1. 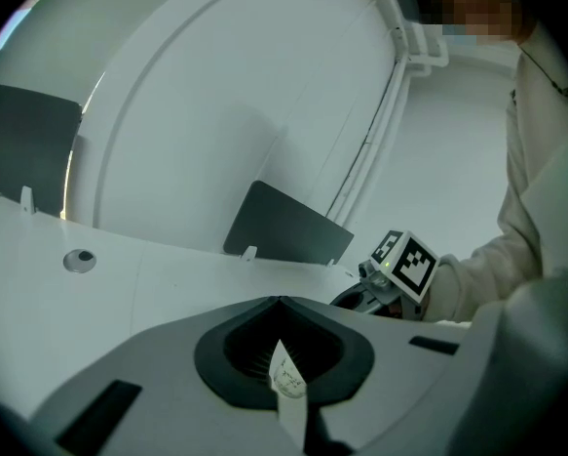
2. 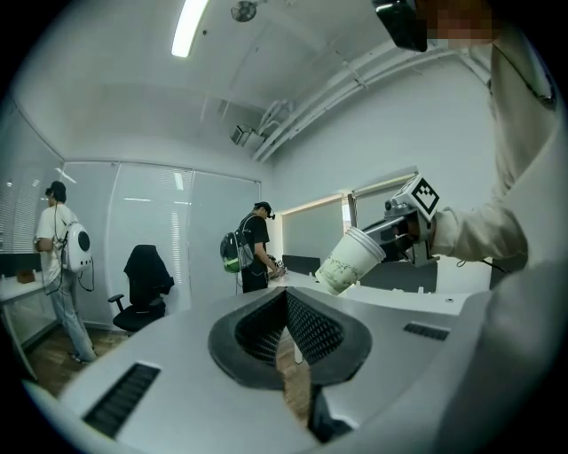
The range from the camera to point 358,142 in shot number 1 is 28.9 in.
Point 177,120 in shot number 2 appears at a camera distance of 56.1 in.
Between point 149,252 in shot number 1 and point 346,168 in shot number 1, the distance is 35.7 in.
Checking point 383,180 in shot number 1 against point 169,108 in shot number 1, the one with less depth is point 169,108 in shot number 1.
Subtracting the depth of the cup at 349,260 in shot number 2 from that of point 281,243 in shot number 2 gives 85.5 in.
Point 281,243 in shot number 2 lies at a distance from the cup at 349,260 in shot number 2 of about 86.3 in.
